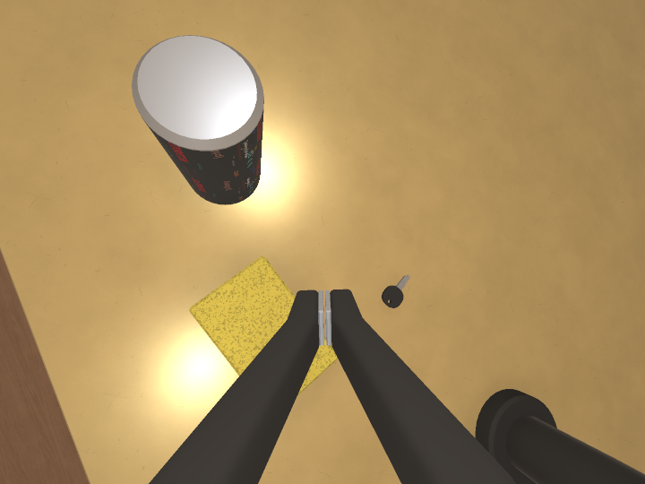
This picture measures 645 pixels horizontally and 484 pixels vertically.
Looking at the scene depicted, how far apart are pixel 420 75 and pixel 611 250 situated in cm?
34.7

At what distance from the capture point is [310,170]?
281 mm

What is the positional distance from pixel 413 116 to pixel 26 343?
1388 millimetres

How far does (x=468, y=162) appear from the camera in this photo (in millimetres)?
331

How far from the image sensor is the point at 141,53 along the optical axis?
0.256m

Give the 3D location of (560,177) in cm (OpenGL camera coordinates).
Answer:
(31.6, 8.6, -36.4)

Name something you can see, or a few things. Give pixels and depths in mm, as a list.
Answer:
- key (394, 293): 283 mm
- sponge (252, 317): 221 mm
- can (204, 114): 142 mm

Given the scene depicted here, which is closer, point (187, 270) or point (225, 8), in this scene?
point (187, 270)

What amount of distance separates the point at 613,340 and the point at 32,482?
1595 mm

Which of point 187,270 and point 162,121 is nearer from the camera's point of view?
point 162,121

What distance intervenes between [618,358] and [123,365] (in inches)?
21.94

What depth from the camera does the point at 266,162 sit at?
0.272 m

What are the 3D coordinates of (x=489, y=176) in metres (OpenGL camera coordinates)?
(0.205, 0.081, -0.336)

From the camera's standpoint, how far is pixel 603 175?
384mm

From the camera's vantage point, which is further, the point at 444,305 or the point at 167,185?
the point at 444,305

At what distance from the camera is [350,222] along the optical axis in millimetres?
285

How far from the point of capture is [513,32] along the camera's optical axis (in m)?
0.376

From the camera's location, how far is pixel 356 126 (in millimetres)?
300
